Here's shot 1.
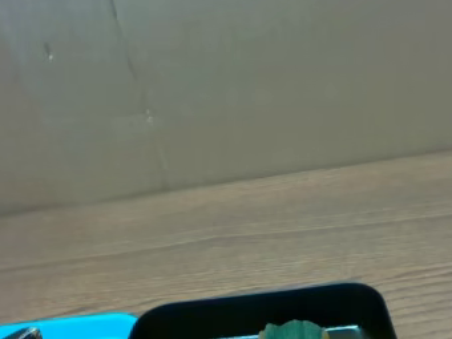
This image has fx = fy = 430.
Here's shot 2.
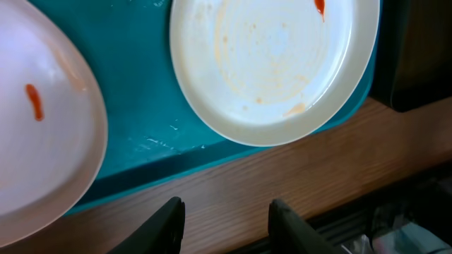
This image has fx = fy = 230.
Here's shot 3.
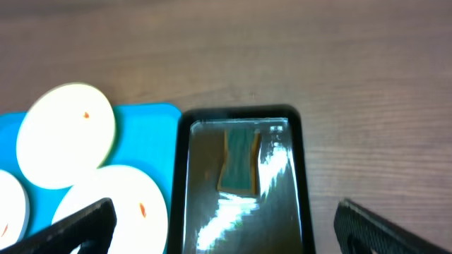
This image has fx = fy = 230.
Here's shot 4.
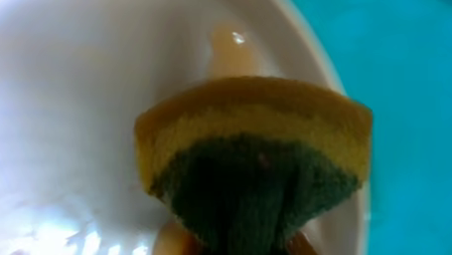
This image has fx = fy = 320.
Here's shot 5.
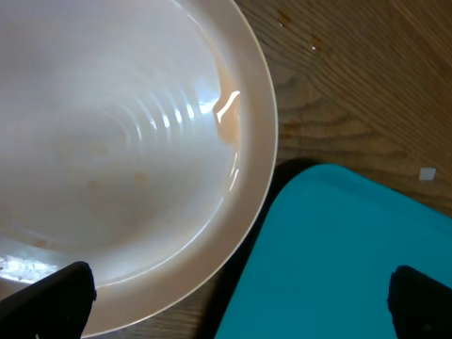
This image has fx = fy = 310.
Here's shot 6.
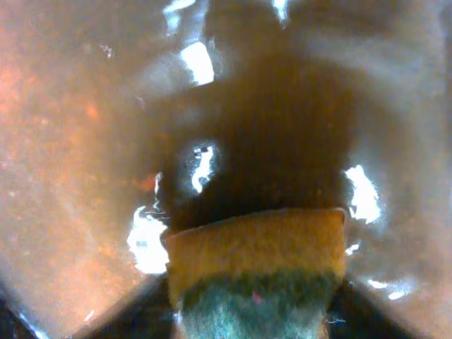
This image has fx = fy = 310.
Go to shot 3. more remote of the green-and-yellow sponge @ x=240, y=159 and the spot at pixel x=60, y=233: The green-and-yellow sponge @ x=240, y=159.
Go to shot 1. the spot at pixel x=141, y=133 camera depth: 0.625 meters.
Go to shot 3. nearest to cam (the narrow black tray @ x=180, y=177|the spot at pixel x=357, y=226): The spot at pixel x=357, y=226.
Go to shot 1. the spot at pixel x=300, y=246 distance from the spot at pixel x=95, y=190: 0.363 meters.
